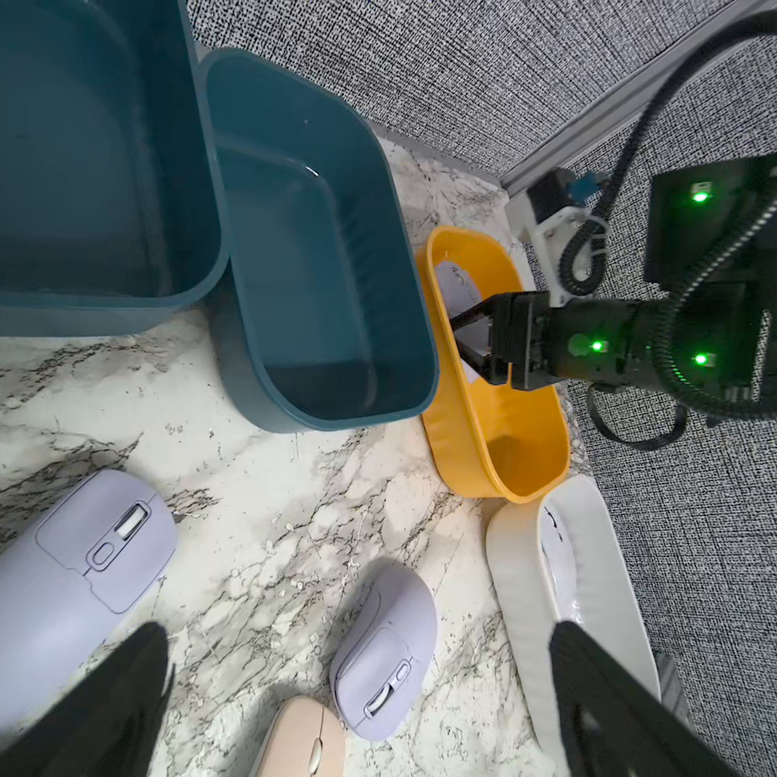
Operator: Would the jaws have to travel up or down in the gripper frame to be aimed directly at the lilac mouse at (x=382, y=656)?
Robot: down
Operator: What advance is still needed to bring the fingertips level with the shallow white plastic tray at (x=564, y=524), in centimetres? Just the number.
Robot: 30
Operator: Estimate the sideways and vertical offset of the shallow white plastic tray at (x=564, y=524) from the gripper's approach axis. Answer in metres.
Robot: right: 0.23; down: 0.24
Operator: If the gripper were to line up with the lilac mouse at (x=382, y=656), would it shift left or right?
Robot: right
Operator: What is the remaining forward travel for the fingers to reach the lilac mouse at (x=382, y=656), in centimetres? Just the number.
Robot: 11
